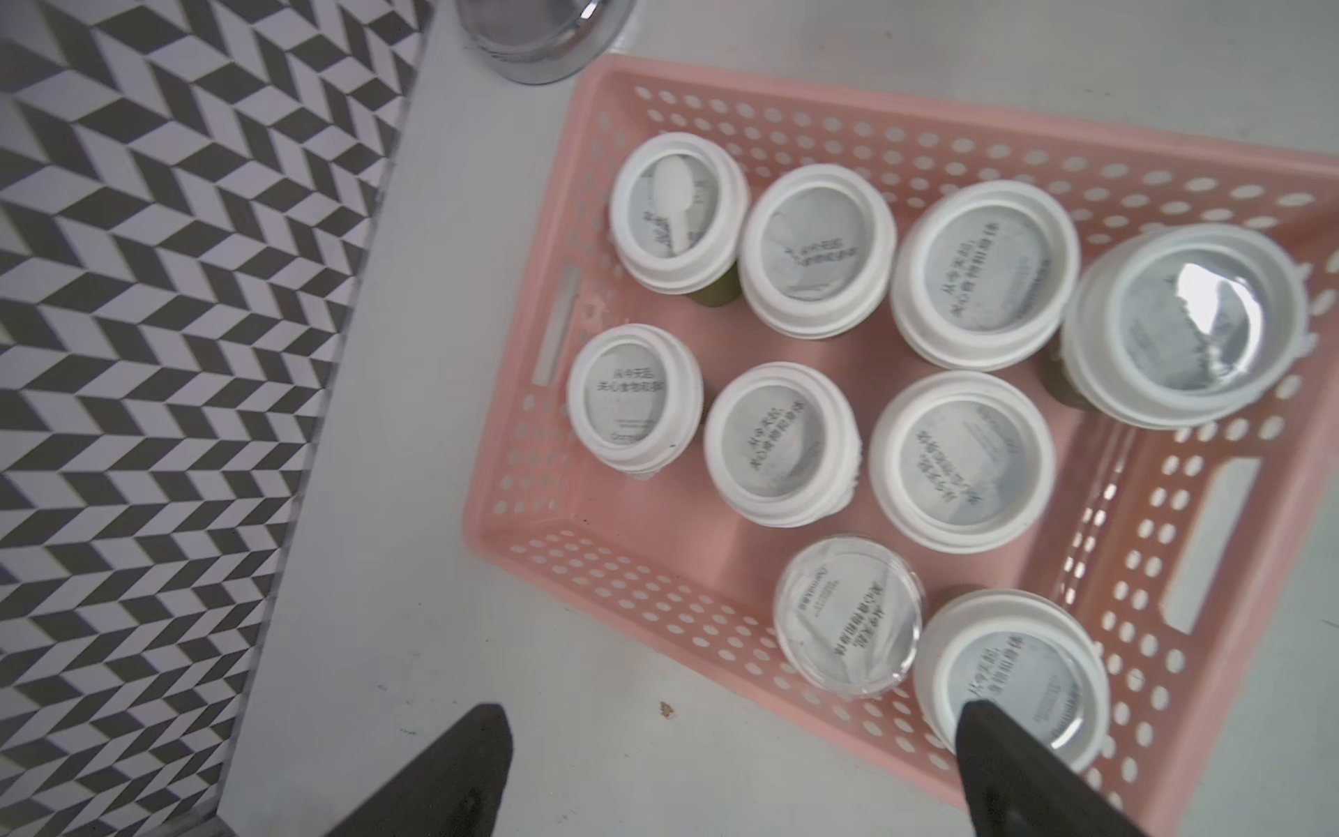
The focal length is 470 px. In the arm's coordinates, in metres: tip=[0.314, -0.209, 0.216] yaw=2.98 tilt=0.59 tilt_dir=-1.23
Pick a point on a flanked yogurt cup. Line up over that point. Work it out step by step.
Flanked yogurt cup: at (634, 381)
Going straight down, the gripper lands at: (791, 564)
Error right in the picture ≈ -0.077 m
Error up in the picture ≈ 0.086 m
Picture right, in the arm's axes = (cos(yaw), sin(yaw)) = (cos(2.98), sin(2.98)) = (-0.987, 0.161)
Picture up, in the arm's axes = (-sin(yaw), cos(yaw)) = (-0.161, -0.987)
Move = error right × picture right + error up × picture up = -0.077 × (-0.987, 0.161) + 0.086 × (-0.161, -0.987) = (0.062, -0.097) m
Goal = tip + move = (0.314, -0.209) + (0.062, -0.097) = (0.376, -0.306) m
Length of the move = √(0.062² + (-0.097)²) = 0.115 m
Lined up to begin with (within 0.02 m)? 0.115 ≥ 0.02, so no
